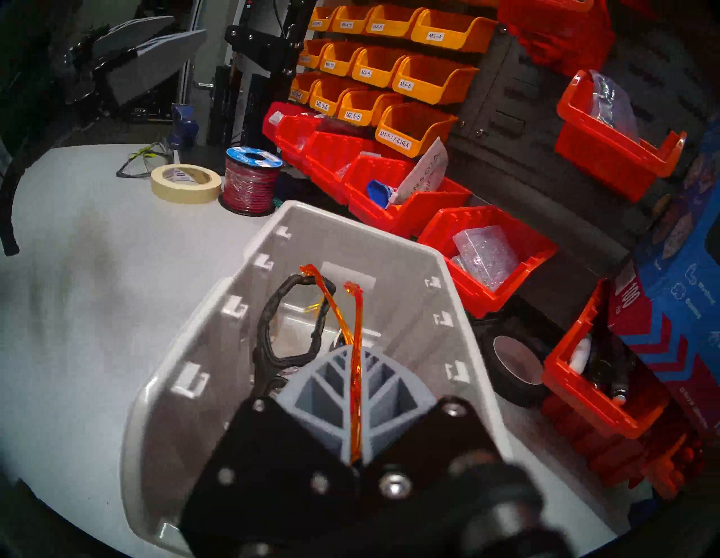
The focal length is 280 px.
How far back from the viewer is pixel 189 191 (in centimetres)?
40.3

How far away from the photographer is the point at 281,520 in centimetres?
4.2

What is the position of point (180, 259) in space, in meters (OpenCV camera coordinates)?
(-0.209, -0.020, 0.311)

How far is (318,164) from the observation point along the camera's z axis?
38.6cm

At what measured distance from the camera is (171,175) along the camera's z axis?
1.413ft

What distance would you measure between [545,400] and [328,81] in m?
0.640

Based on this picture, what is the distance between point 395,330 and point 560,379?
14.8 centimetres

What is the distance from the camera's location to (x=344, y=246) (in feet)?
0.828

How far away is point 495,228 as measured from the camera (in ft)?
1.096

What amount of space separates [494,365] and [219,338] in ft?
1.006

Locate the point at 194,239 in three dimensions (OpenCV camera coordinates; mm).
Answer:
(-214, -49, 349)

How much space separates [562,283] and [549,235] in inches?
2.73

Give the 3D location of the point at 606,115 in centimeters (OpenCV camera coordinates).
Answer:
(21.4, -13.7, 18.1)

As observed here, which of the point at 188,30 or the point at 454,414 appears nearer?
the point at 454,414

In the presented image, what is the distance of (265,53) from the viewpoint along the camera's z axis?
1.504ft

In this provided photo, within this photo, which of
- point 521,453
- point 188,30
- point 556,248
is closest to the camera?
point 521,453

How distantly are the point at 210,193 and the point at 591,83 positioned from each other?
510mm

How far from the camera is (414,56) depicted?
369 millimetres

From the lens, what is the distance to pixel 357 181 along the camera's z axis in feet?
1.155

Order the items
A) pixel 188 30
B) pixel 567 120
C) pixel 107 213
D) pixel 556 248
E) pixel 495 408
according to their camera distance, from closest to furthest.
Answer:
pixel 495 408, pixel 567 120, pixel 556 248, pixel 107 213, pixel 188 30

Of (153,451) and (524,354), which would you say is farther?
(524,354)

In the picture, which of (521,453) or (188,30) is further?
(188,30)

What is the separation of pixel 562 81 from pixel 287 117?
1.359ft
